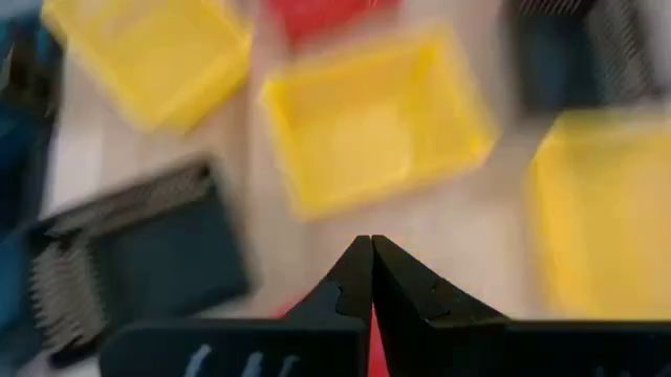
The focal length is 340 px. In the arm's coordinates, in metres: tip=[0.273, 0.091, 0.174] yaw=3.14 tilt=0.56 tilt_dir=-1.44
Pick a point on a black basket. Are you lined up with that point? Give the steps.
Black basket: at (585, 68)
Going straight down, the gripper lands at: (365, 255)
Error right in the picture ≈ 0.204 m
Error up in the picture ≈ 0.167 m
Picture right, in the arm's axes = (cos(yaw), sin(yaw)) = (cos(3.14), sin(3.14)) = (-1.000, 0.002)
Picture up, in the arm's axes = (-sin(yaw), cos(yaw)) = (-0.002, -1.000)
Move = error right × picture right + error up × picture up = 0.204 × (-1.000, 0.002) + 0.167 × (-0.002, -1.000) = (-0.204, -0.167) m
New position = tip + move = (0.273, 0.091) + (-0.204, -0.167) = (0.069, -0.076) m
Length of the move = √((-0.204)² + (-0.167)²) = 0.264 m
Lined up (within 0.02 m)? 0.264 ≥ 0.02, so no
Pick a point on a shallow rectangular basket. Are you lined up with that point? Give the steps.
Shallow rectangular basket: at (602, 161)
Going straight down, the gripper lands at: (365, 255)
Error right in the picture ≈ 0.203 m
Error up in the picture ≈ 0.078 m
Picture right, in the arm's axes = (cos(yaw), sin(yaw)) = (cos(3.14), sin(3.14)) = (-1.000, 0.002)
Picture up, in the arm's axes = (-sin(yaw), cos(yaw)) = (-0.002, -1.000)
Move = error right × picture right + error up × picture up = 0.203 × (-1.000, 0.002) + 0.078 × (-0.002, -1.000) = (-0.203, -0.078) m
New position = tip + move = (0.273, 0.091) + (-0.203, -0.078) = (0.070, 0.013) m
Length of the move = √((-0.203)² + (-0.078)²) = 0.217 m
Lined up (within 0.02 m)? 0.217 ≥ 0.02, so no
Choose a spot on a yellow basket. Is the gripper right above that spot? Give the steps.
Yellow basket: at (383, 129)
Going straight down, the gripper lands at: (365, 255)
Error right in the picture ≈ 0.018 m
Error up in the picture ≈ 0.111 m
Picture right, in the arm's axes = (cos(yaw), sin(yaw)) = (cos(3.14), sin(3.14)) = (-1.000, 0.002)
Picture up, in the arm's axes = (-sin(yaw), cos(yaw)) = (-0.002, -1.000)
Move = error right × picture right + error up × picture up = 0.018 × (-1.000, 0.002) + 0.111 × (-0.002, -1.000) = (-0.018, -0.111) m
New position = tip + move = (0.273, 0.091) + (-0.018, -0.111) = (0.255, -0.020) m
Length of the move = √((-0.018)² + (-0.111)²) = 0.112 m
Lined up (within 0.02 m)? 0.112 ≥ 0.02, so no
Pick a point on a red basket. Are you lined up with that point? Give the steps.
Red basket: at (308, 16)
Going straight down, the gripper lands at: (365, 255)
Error right in the picture ≈ -0.047 m
Error up in the picture ≈ 0.209 m
Picture right, in the arm's axes = (cos(yaw), sin(yaw)) = (cos(3.14), sin(3.14)) = (-1.000, 0.002)
Picture up, in the arm's axes = (-sin(yaw), cos(yaw)) = (-0.002, -1.000)
Move = error right × picture right + error up × picture up = -0.047 × (-1.000, 0.002) + 0.209 × (-0.002, -1.000) = (0.047, -0.209) m
New position = tip + move = (0.273, 0.091) + (0.047, -0.209) = (0.320, -0.118) m
Length of the move = √(0.047² + (-0.209)²) = 0.214 m
Lined up (within 0.02 m)? 0.214 ≥ 0.02, so no
